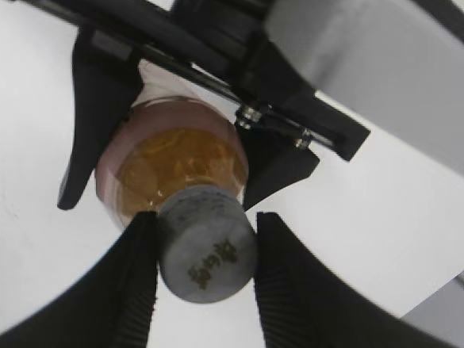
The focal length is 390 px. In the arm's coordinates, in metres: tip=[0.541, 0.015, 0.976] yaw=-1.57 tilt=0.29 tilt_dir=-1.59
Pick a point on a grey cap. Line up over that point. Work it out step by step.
Grey cap: pixel (208, 257)
Where the gripper would land: (208, 243)
Gap right in the image ≈ -0.005 m
Gap up in the image ≈ 0.008 m (measured parallel to the ground, though from here the point appears below the landing spot)
Image right, in the arm's axes = (cos(yaw), sin(yaw)) = (cos(-1.57), sin(-1.57)) = (0.001, -1.000)
Image up, in the arm's axes = (-sin(yaw), cos(yaw)) = (1.000, 0.001)
Move = gap right * image right + gap up * image up = -0.005 * (0.001, -1.000) + 0.008 * (1.000, 0.001) = (0.008, 0.005) m
New position = tip + move = (0.541, 0.015) + (0.008, 0.005) = (0.549, 0.020) m
Length of the move = sqrt(0.008^2 + 0.005^2) = 0.009 m
Lined up before the move (within 0.02 m)? 0.009 < 0.02, so yes
